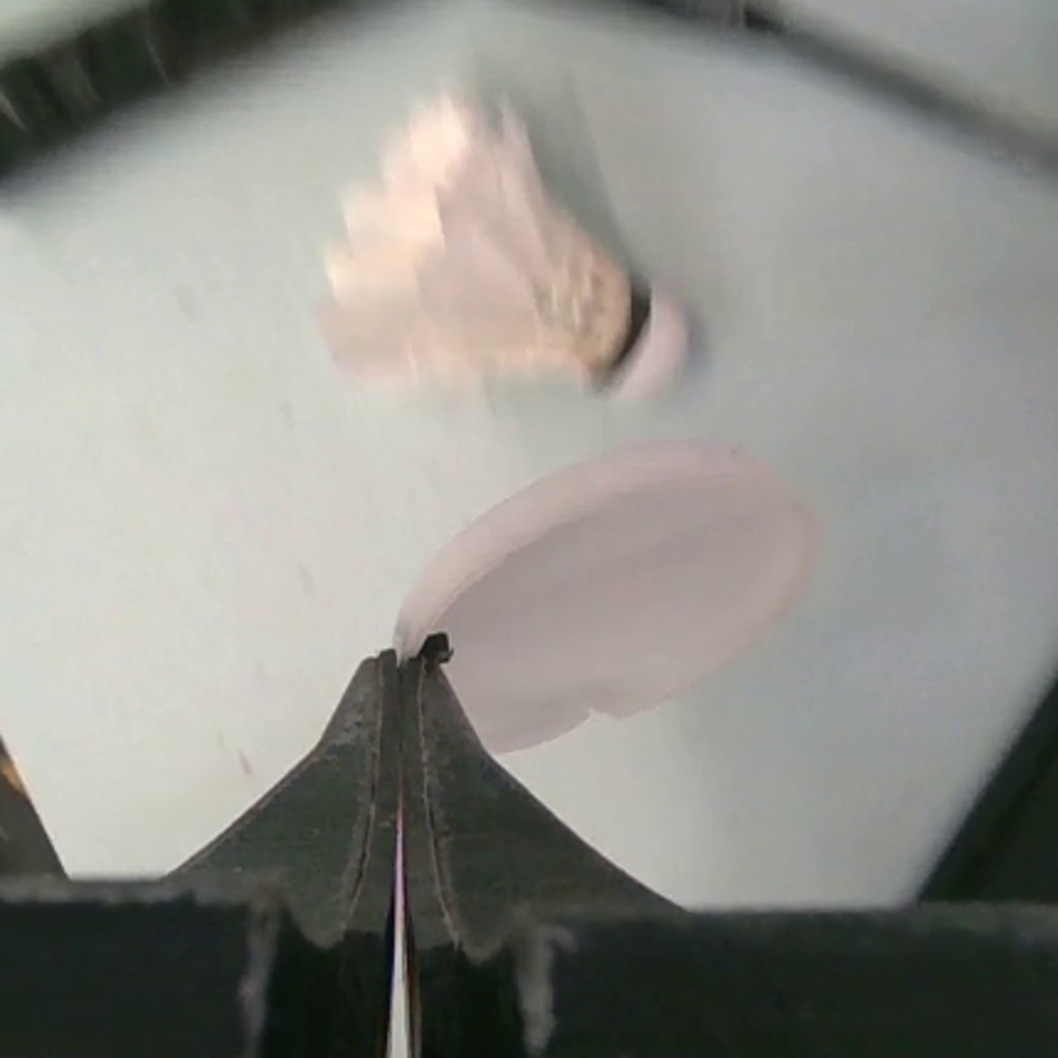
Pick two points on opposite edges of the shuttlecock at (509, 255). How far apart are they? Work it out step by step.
Actual size ~ 5.4 cm
Endpoints: (503, 375), (516, 118)
Size in pixels = sqrt((516 - 503)**2 + (375 - 118)**2) = 257 px
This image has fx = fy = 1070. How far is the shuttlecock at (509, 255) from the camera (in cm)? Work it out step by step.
Depth = focal length * actual size / size in pixels = 1070 * 5.4 / 257 = 22.5 cm
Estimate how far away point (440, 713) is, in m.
0.12
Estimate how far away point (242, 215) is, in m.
0.26
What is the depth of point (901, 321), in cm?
27.2
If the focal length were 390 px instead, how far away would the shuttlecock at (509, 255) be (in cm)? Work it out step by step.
Depth = focal length * actual size / size in pixels = 390 * 5.4 / 257 = 8.2 cm
